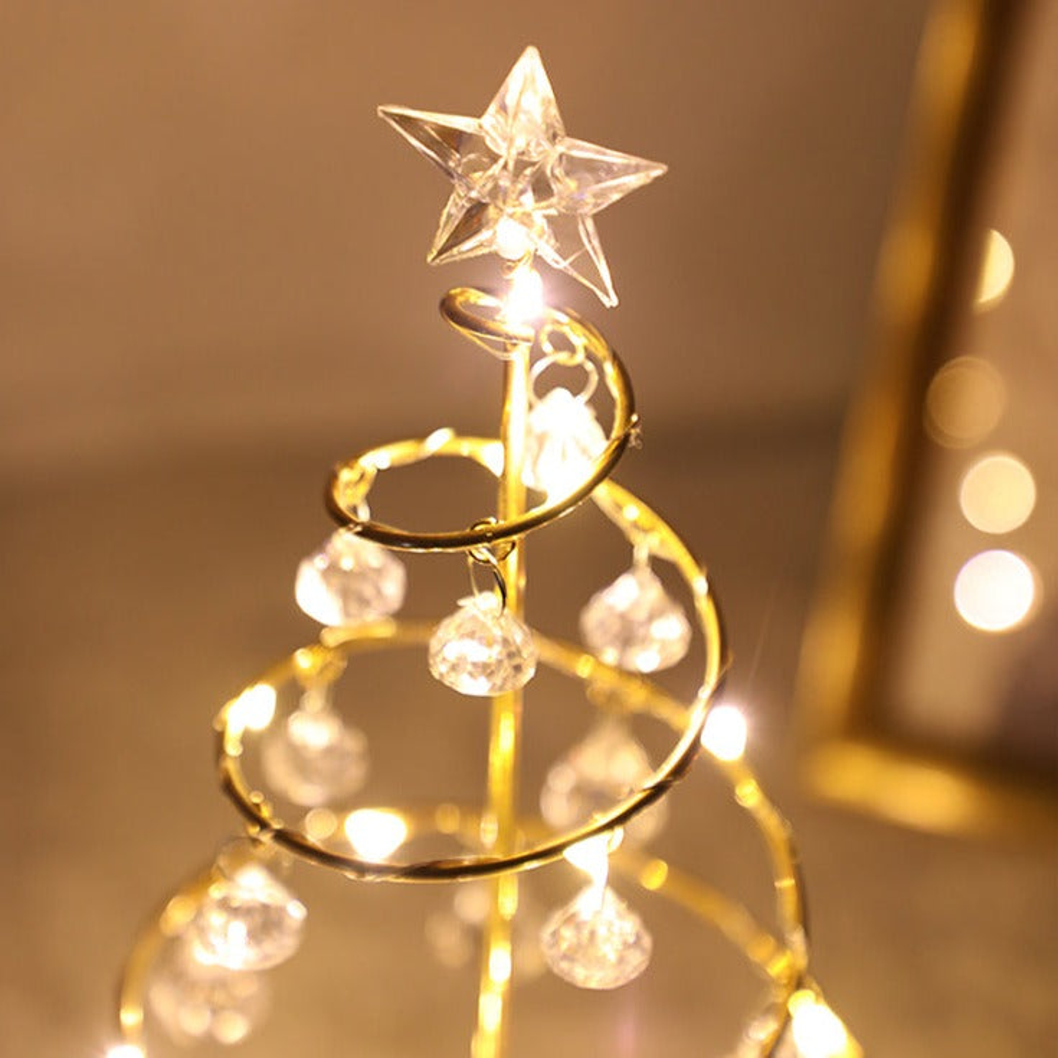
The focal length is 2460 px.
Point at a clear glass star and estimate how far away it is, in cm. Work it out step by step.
Location: (523, 180)
Opposite edges: (379, 108), (615, 295)
Span in pixels = √((615 − 379)² + (295 − 108)²) = 301 px
Real span ≈ 5.4 cm
Depth = focal length × real span / span in pixels = 2460 × 5.4 / 301 = 44.1 cm
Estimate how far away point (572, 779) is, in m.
0.653
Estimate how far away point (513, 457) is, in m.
0.461
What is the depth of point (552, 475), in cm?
47.7
